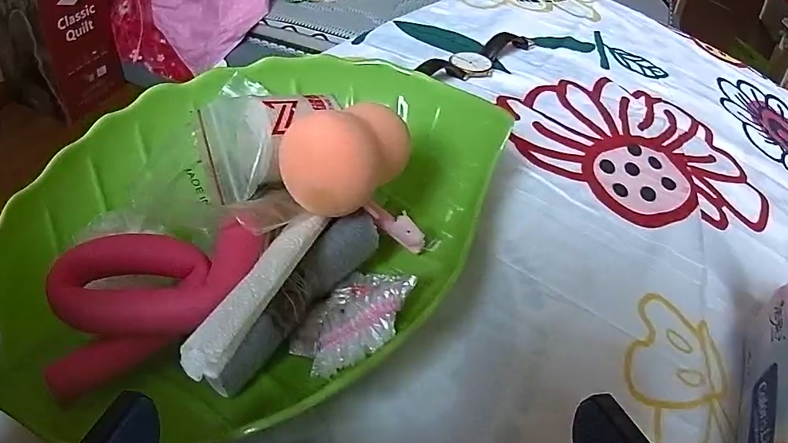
wristwatch (x, y): column 470, row 62
pixel of the green leaf-shaped tray: column 443, row 157
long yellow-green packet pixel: Not in the image.
